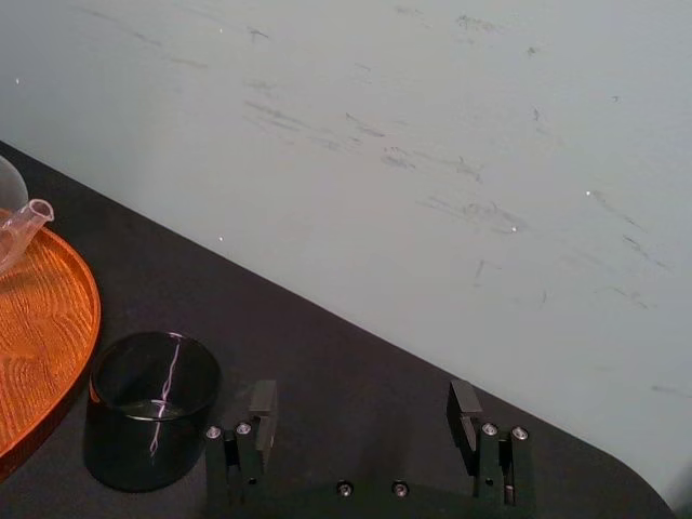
Measured in 3D, the distance from the spot at column 357, row 372 to the spot at column 334, row 204 is 15.7 centimeters.
The distance of the spot at column 65, row 341 from the spot at column 90, row 29 is about 33.1 centimeters.
The depth of the spot at column 357, row 372 is 37.3 centimeters.
Between the spot at column 412, row 140 and the spot at column 137, row 343, the more distant from the lens is the spot at column 412, row 140.
Along the depth axis, the spot at column 334, row 204 lies beyond the spot at column 65, row 341 by 12.1 centimeters.
Comparing the spot at column 90, row 29 with the spot at column 556, row 74, the object at greater depth is the spot at column 90, row 29.
From the spot at column 412, row 140 to the spot at column 556, row 74 it is 11.8 centimeters.
